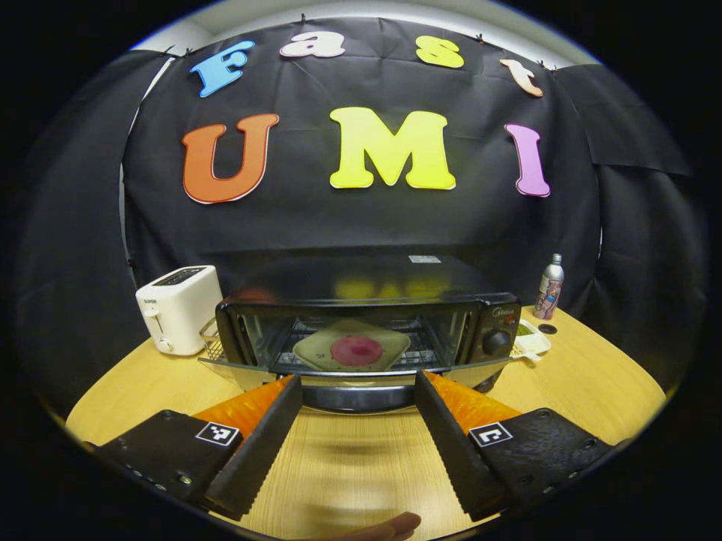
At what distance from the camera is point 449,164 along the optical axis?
1.809 ft

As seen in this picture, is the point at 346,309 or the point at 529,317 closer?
the point at 346,309

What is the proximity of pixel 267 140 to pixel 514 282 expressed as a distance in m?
0.85

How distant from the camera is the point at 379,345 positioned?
0.33m

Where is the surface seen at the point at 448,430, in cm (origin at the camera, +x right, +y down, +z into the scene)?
(3.8, 7.8, 7.7)

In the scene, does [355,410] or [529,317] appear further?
[529,317]

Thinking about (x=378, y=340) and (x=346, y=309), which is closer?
(x=346, y=309)

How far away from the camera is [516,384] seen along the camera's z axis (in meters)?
0.28

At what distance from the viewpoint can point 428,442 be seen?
0.20 meters

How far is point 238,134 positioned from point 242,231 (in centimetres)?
32.6

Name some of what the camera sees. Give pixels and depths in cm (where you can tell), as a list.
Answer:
- small bottle (549, 285): 42.4 cm
- white divided dish (531, 342): 35.7 cm
- light wooden table (583, 376)
- small wire rack (210, 347)
- black electric oven (366, 330)
- white toaster (179, 308): 33.5 cm

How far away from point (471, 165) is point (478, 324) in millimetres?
548

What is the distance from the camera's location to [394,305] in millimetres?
206

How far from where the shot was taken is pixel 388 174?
55.5 centimetres

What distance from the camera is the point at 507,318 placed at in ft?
0.67

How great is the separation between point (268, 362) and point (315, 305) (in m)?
0.15

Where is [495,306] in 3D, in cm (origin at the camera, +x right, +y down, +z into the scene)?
(12.8, 3.9, 20.1)

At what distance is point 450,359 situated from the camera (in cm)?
25.0
